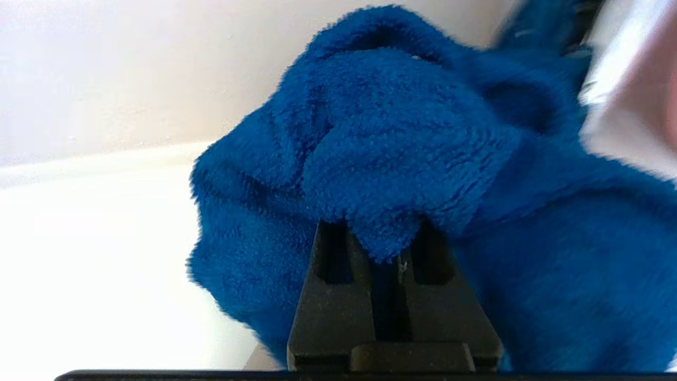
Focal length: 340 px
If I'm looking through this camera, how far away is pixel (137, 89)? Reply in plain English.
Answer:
About 19.0 centimetres.
